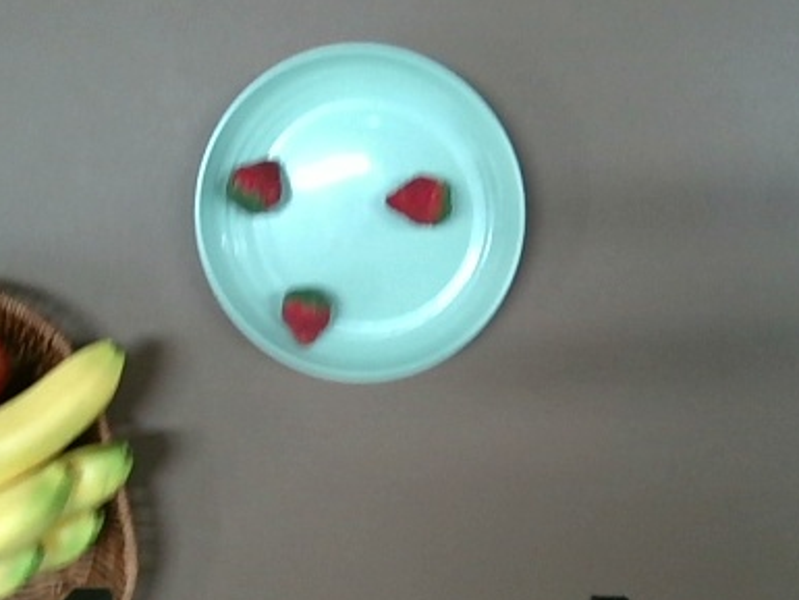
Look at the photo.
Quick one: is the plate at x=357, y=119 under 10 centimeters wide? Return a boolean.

False

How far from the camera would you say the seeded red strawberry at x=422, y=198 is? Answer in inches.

About 18.7 inches

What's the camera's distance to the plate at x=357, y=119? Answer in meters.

About 0.489 meters

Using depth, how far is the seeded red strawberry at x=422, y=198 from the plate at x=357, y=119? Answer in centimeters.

About 6.5 centimeters

